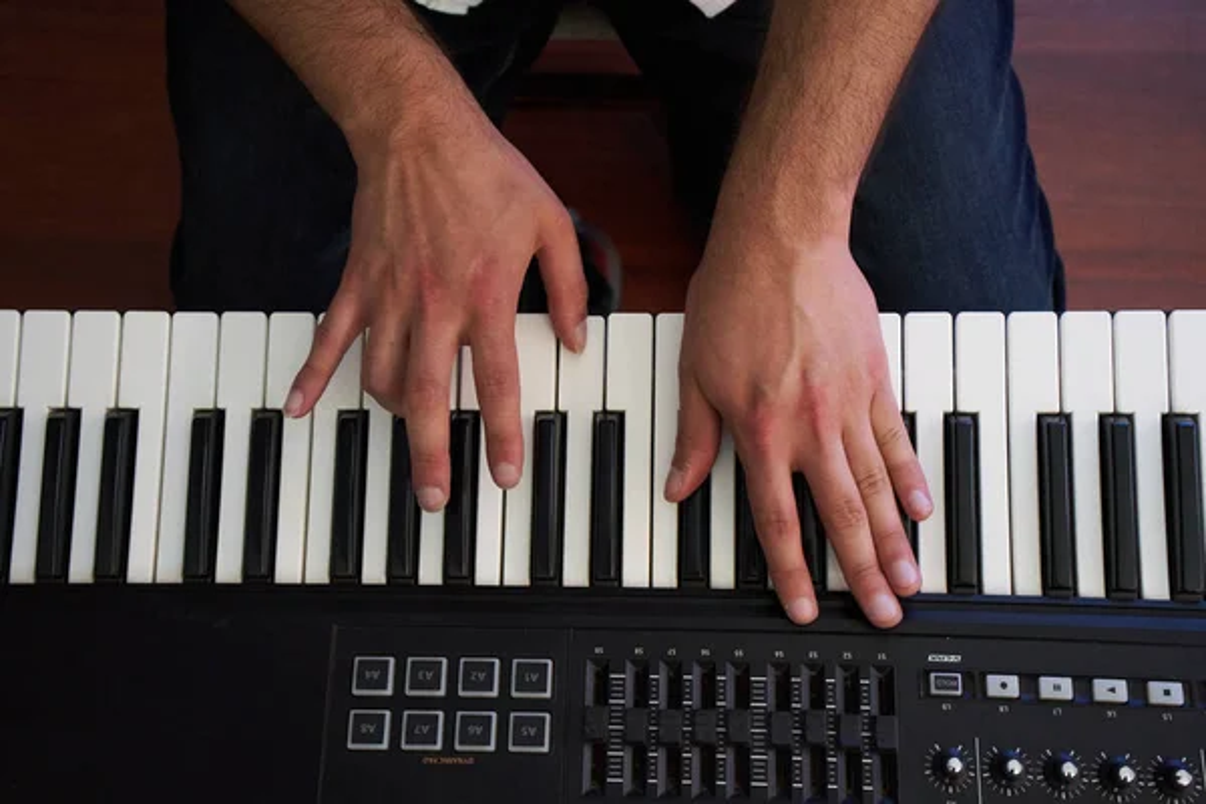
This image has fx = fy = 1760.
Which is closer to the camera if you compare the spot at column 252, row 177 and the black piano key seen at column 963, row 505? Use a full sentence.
Of the spot at column 252, row 177 and the black piano key seen at column 963, row 505, the lower depth value goes to the black piano key seen at column 963, row 505.
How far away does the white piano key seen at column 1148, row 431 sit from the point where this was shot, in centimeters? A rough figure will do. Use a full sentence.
The white piano key seen at column 1148, row 431 is at a depth of 84 centimeters.
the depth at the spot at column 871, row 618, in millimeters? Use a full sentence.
From the viewpoint of this photo, the spot at column 871, row 618 is 825 millimeters away.
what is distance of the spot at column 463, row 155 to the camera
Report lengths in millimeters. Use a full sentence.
In camera coordinates, the spot at column 463, row 155 has a depth of 895 millimeters.
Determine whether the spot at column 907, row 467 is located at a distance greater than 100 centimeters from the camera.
no
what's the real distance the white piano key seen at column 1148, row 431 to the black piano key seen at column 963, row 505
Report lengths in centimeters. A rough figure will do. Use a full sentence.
A straight line from the white piano key seen at column 1148, row 431 to the black piano key seen at column 963, row 505 would be 10 centimeters long.
